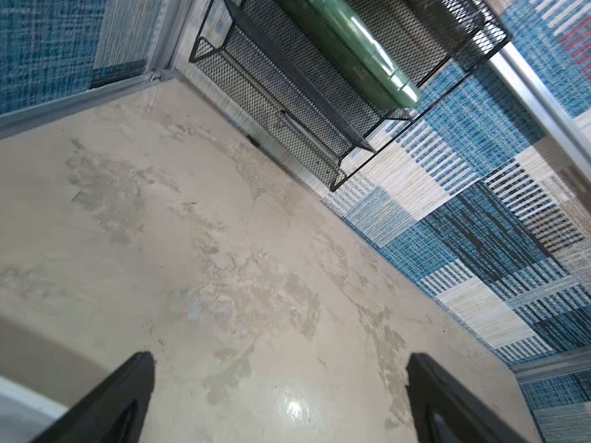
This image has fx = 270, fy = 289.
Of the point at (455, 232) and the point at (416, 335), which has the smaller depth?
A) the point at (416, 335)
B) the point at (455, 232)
A

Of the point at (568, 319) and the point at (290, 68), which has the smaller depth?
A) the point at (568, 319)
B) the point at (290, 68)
B

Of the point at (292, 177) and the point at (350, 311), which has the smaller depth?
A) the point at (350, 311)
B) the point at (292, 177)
A

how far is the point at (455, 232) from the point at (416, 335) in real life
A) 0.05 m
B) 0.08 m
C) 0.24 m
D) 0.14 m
C

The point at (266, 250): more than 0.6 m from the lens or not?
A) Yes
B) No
B

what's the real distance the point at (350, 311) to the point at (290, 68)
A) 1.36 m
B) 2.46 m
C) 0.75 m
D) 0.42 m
D

